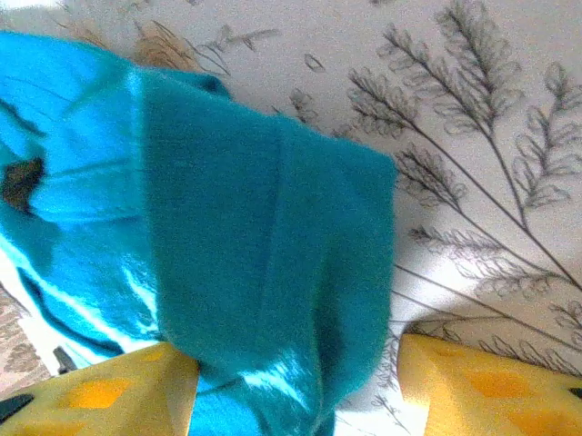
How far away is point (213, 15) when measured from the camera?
8.2 centimetres

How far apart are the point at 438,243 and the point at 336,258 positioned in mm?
22

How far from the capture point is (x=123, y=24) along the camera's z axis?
0.102 m

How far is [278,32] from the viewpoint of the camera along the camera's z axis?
0.074m

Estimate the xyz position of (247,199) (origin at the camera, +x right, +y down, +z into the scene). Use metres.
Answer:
(-0.009, -0.004, 0.072)

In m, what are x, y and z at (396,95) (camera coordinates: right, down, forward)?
(0.019, -0.023, 0.065)

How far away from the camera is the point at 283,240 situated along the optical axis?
0.241ft

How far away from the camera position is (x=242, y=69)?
0.084 m

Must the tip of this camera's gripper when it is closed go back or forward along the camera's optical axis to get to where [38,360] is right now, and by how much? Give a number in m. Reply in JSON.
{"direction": "forward", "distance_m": 0.602}

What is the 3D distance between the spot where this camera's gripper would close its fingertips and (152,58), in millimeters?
92

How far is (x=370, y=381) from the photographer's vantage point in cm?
10.7

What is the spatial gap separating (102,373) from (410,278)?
6.9 cm

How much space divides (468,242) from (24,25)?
175 mm

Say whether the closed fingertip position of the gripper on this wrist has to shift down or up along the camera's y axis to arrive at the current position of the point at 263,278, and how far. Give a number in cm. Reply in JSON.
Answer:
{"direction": "up", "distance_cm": 2.3}

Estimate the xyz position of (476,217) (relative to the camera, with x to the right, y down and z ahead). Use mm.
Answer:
(34, 0, 67)

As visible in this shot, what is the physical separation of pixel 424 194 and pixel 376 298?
2.4 cm

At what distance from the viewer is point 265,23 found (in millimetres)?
75

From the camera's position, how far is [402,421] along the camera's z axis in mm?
107

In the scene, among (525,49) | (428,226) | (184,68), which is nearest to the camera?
(525,49)

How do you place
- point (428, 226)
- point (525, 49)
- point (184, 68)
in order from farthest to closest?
point (184, 68) > point (428, 226) > point (525, 49)

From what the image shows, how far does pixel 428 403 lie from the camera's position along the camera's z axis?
0.074 m

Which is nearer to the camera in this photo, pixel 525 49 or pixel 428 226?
pixel 525 49

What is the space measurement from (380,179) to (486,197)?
20mm

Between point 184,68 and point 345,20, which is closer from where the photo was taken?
point 345,20

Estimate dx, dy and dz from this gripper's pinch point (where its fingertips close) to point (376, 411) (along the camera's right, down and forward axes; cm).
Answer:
(2.5, 2.7, 1.9)

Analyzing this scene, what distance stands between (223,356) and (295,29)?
0.235 feet
